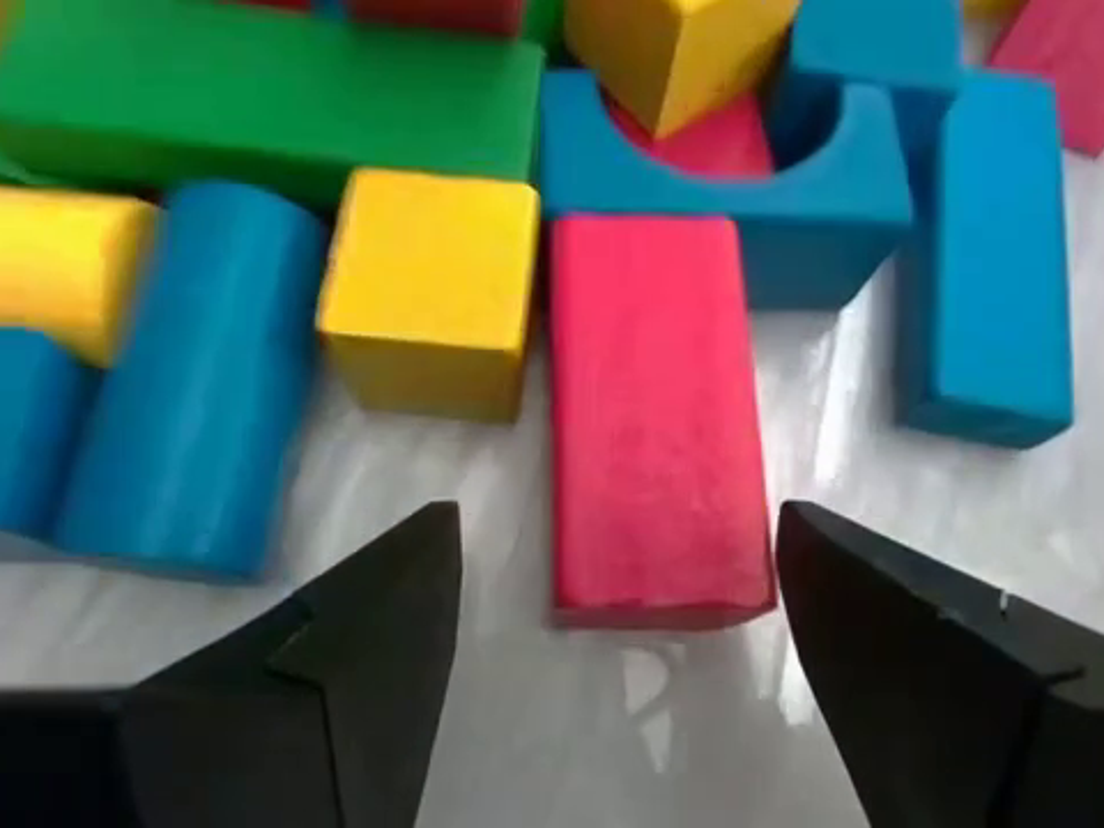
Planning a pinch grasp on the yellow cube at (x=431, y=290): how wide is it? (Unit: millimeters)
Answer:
31 mm
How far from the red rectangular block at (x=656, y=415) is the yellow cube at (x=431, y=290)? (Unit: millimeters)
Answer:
38 mm
